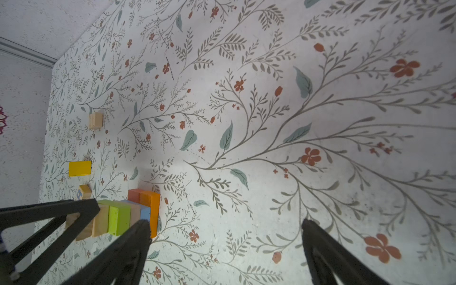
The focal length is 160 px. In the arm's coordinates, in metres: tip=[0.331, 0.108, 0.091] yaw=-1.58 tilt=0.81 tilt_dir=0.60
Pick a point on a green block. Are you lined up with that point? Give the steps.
Green block: pixel (119, 209)
Going straight down, the gripper lands at: (264, 203)
Gap right in the image ≈ -0.156 m
Gap up in the image ≈ -0.012 m
Image right, in the arm's axes = (cos(yaw), sin(yaw)) = (cos(-1.58), sin(-1.58)) = (-0.009, -1.000)
Image up, in the arm's axes = (-sin(yaw), cos(yaw)) = (1.000, -0.009)
Move = gap right * image right + gap up * image up = -0.156 * (-0.009, -1.000) + (-0.012) * (1.000, -0.009) = (-0.011, 0.156) m
Target = tip + move = (0.331, 0.108) + (-0.011, 0.156) = (0.320, 0.264) m
Distance to move = sqrt((-0.011)^2 + 0.156^2) = 0.156 m
Lined up (within 0.02 m)? 0.156 >= 0.02, so no
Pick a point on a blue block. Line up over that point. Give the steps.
Blue block: pixel (146, 210)
Going straight down, the gripper lands at: (264, 203)
Gap right in the image ≈ -0.160 m
Gap up in the image ≈ -0.021 m
Image right, in the arm's axes = (cos(yaw), sin(yaw)) = (cos(-1.58), sin(-1.58)) = (-0.009, -1.000)
Image up, in the arm's axes = (-sin(yaw), cos(yaw)) = (1.000, -0.009)
Move = gap right * image right + gap up * image up = -0.160 * (-0.009, -1.000) + (-0.021) * (1.000, -0.009) = (-0.020, 0.160) m
Target = tip + move = (0.331, 0.108) + (-0.020, 0.160) = (0.311, 0.268) m
Distance to move = sqrt((-0.020)^2 + 0.160^2) = 0.161 m
Already lined up (within 0.02 m)? 0.161 >= 0.02, so no
